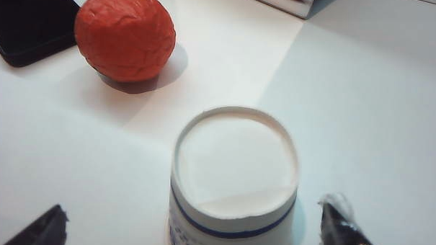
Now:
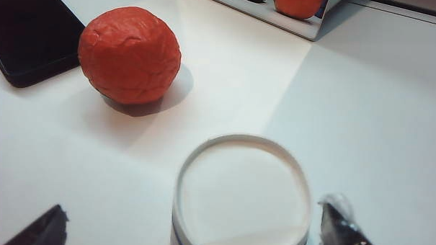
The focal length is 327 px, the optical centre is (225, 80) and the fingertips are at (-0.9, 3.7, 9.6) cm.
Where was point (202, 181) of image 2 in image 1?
[198, 149]
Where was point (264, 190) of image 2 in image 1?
[255, 156]
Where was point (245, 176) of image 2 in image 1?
[238, 144]
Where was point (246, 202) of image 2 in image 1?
[239, 166]
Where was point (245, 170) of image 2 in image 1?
[238, 138]
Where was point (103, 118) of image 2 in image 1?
[100, 95]
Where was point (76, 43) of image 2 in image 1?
[71, 23]
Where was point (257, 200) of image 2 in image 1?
[249, 165]
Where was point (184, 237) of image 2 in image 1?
[183, 198]
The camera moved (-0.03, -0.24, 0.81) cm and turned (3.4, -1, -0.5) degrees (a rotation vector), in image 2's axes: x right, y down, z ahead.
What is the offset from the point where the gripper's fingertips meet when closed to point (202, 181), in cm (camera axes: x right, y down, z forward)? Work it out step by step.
In image 1: (198, 149)
Lens distortion: small
Without the rotation = (198, 149) rotated by (-3.4, 1, 0.5) degrees = (203, 169)
Parallax in y = 169 - 181 = -12 px
Pixels from centre = 169 - 80 = 89 px
Depth = (focal length × move down - pixels from centre × move ahead) / parallax = (327 × (-0.24) - 89 × 0.81) / (-12) = (-78.48 - 72.09) / (-12) = -150.57 / (-12) = 12.5 cm
Right of the camera = (x - centre x) × depth / focal length = (202 - 225) × 12.5 / 327 = -0.9 cm
Down from the camera = (y - centre y) × depth / focal length = (181 - 80) × 12.5 / 327 = 3.9 cm
From the fingertips = (right, down, depth) - fingertips = (-0.9, 3.9, 12.5) - (-0.9, 3.7, 9.6) = (0.0, 0.2, 2.9) cm
Between the fingers? no
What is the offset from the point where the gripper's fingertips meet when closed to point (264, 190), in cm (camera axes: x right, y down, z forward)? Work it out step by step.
In image 1: (255, 156)
Lens distortion: small
Without the rotation = (255, 156) rotated by (-3.4, 1, 0.5) degrees = (261, 177)
Parallax in y = 177 - 190 = -13 px
Pixels from centre = 177 - 80 = 97 px
Depth = (focal length × move down - pixels from centre × move ahead) / parallax = (327 × (-0.24) - 97 × 0.81) / (-13) = (-78.48 - 78.57) / (-13) = -157.05 / (-13) = 12.1 cm
Right of the camera = (x - centre x) × depth / focal length = (264 - 225) × 12.1 / 327 = 1.4 cm
Down from the camera = (y - centre y) × depth / focal length = (190 - 80) × 12.1 / 327 = 4.1 cm
From the fingertips = (right, down, depth) - fingertips = (1.4, 4.1, 12.1) - (-0.9, 3.7, 9.6) = (2.3, 0.4, 2.5) cm
Between the fingers? no
